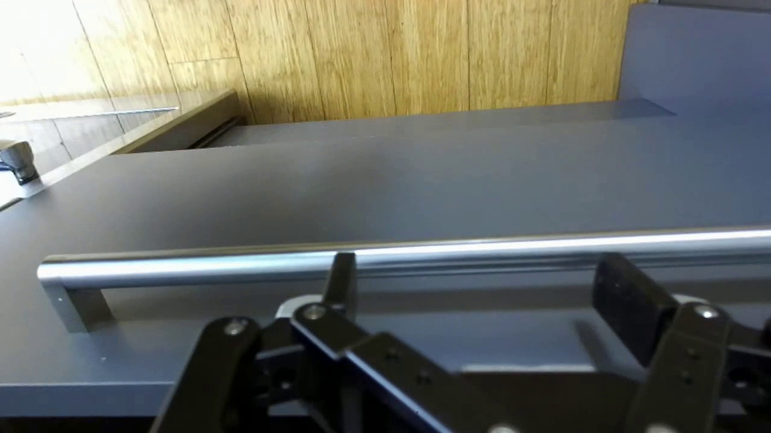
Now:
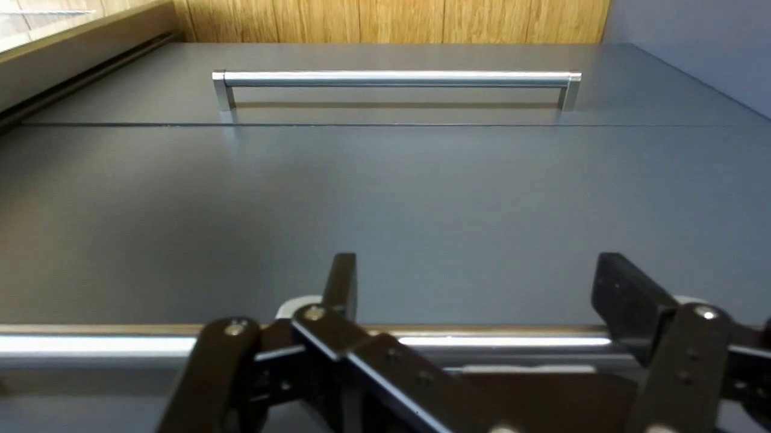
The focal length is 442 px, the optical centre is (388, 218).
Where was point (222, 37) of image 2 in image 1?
[276, 117]
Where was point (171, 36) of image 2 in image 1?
[236, 120]
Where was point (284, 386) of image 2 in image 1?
on the gripper
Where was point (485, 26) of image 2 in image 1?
[507, 91]
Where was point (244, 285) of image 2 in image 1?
hidden
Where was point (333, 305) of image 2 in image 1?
on the gripper
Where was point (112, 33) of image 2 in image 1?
[191, 125]
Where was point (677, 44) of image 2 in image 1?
[685, 99]
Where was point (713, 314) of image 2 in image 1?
on the gripper
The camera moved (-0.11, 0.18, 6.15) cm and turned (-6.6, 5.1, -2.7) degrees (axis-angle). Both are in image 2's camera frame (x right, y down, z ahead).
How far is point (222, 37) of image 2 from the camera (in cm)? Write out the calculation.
Match in image 1: (276, 117)
Lens distortion: small
Corrected for the turn = (276, 117) rotated by (6.6, -5.1, 2.7) degrees = (235, 52)
Parallax in y = 52 - 37 = 15 px
Pixels from centre = 52 - 218 = -166 px
Depth = (focal length · move down - pixels from centre · move ahead) / parallax = (442 · 0.18 - (-166) · 6.15) / 15 = (79.56 - (-1020.9)) / 15 = 1100.46 / 15 = 73.4 cm
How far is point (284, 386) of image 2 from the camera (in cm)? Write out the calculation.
Match in image 1: it moves with the camera, so can't triangulate
Depth ≈ 11.6 cm
